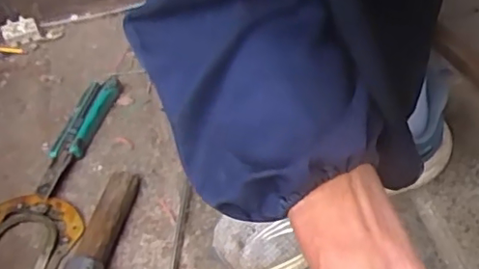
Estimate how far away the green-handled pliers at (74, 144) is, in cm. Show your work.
Opposite edges: (114, 75), (40, 196)
True size across the view ≈ 16.5 cm
Apparent size = sqrt((114 - 40)^2 + (196 - 75)^2) = 142 px
Focal length ≈ 560 px
Depth = focal length * true size / apparent size = 560 * 16.5 / 142 = 65.1 cm
